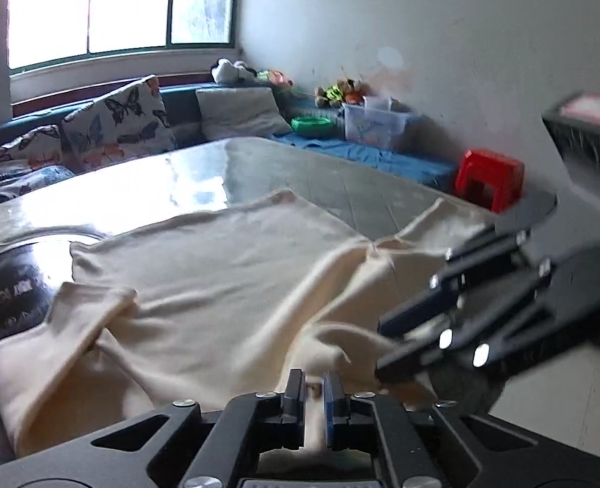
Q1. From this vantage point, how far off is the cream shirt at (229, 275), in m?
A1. The depth is 0.317 meters.

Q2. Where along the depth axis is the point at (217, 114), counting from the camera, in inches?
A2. 91.1 inches, roughly.

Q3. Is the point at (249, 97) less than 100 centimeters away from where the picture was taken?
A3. No.

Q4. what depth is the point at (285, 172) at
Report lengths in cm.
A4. Estimated at 60.9 centimeters.

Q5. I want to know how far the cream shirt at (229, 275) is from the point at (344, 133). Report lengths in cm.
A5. My estimate is 221.0 centimeters.

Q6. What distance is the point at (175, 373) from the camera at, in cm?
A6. I'd say 20.8 centimeters.

